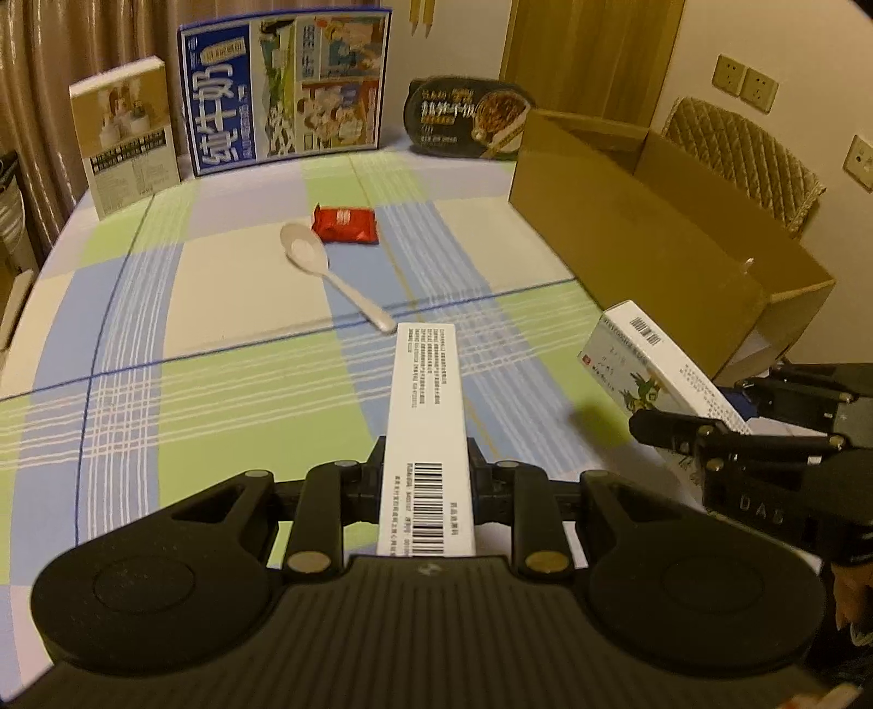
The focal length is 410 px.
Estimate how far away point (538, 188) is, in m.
0.409
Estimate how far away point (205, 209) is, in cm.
40.9
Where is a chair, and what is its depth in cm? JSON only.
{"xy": [748, 153], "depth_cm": 58.5}
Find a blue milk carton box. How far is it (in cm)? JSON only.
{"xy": [284, 88], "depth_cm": 42.2}
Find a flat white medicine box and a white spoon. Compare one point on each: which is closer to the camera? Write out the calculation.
Flat white medicine box: at (429, 404), depth ≈ 12.2 cm
White spoon: at (322, 268), depth ≈ 35.3 cm
Comparison: 12.2 < 35.3
Closer to the camera: flat white medicine box
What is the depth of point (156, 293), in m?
0.311
